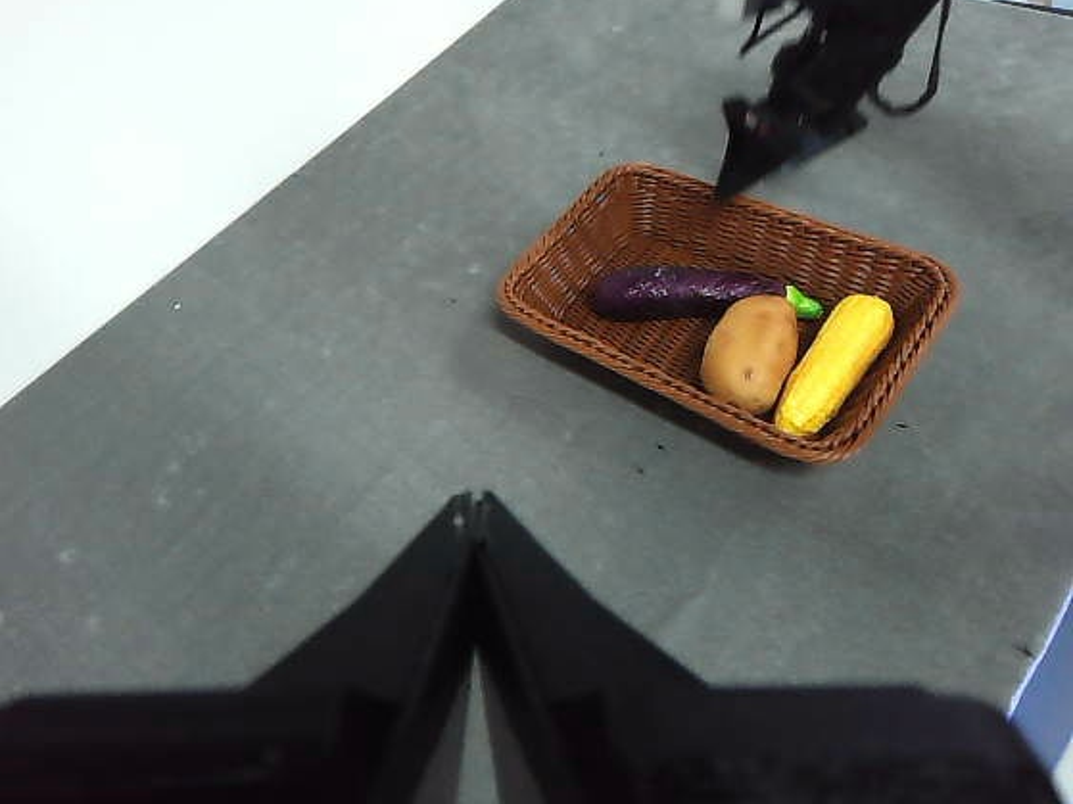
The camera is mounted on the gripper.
Q: Let's figure out how wide the yellow vegetable is. Give it in centimeters.
A: 3.8
Q: What distance separates the purple eggplant from the camera? Give it in centimeters.
A: 66.1
Q: The yellow vegetable or the grey table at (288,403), which one's closer?
A: yellow vegetable
Q: What's the distance from my viewpoint to the tan potato? Give it in centimeters.
A: 58.7
Q: How long is the basket at its longest point? Give it in centimeters.
A: 28.7
